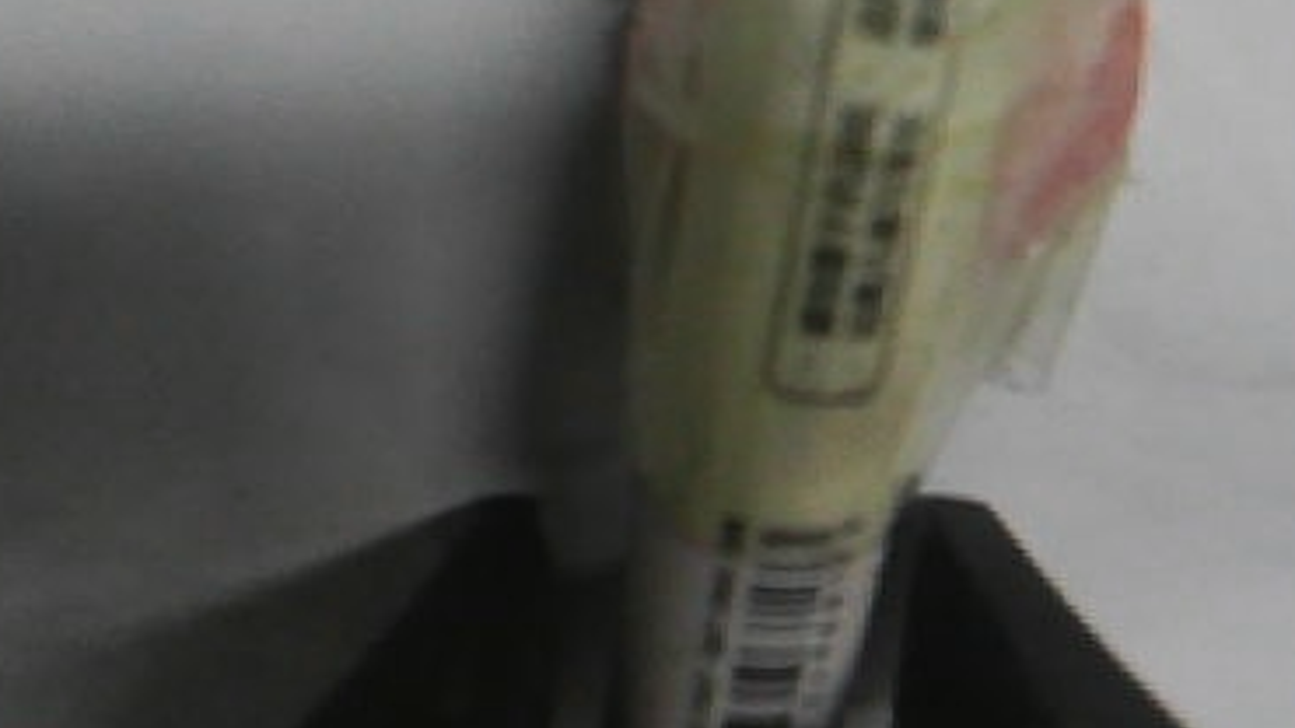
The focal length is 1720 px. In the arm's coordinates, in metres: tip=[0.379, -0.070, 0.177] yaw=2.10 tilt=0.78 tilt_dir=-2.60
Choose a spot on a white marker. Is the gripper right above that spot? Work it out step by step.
White marker: pixel (894, 96)
Going straight down, the gripper lands at: (727, 623)
Gap right in the image ≈ 0.006 m
Gap up in the image ≈ 0.017 m
Image right, in the arm's axes = (cos(yaw), sin(yaw)) = (cos(2.10), sin(2.10)) = (-0.505, 0.863)
Image up, in the arm's axes = (-sin(yaw), cos(yaw)) = (-0.863, -0.505)
Move = gap right × image right + gap up × image up = 0.006 × (-0.505, 0.863) + 0.017 × (-0.863, -0.505) = (-0.018, -0.003) m
Target = tip + move = (0.379, -0.070) + (-0.018, -0.003) = (0.361, -0.073) m
Length of the move = √((-0.018)² + (-0.003)²) = 0.018 m
Lined up (within 0.02 m)? 0.018 < 0.02, so yes
